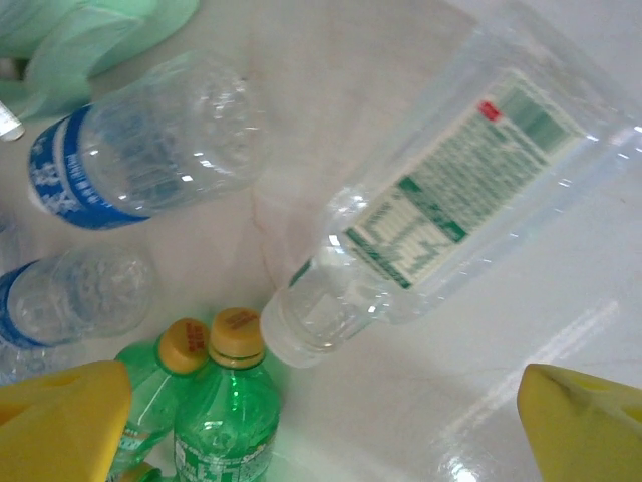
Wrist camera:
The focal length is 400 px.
If this image were a map with north pointing down, which of the green bottle located at column 226, row 424 or the orange cap located at column 182, row 345 would lie further north?
Answer: The green bottle
Scanning the camera image from right to left, does the orange cap located at column 182, row 345 show up earlier than the gripper?
Answer: No
Discarding the one that sits higher in the picture, which of the orange cap located at column 182, row 345 or the green bottle located at column 226, row 424 is kept?
Answer: The green bottle
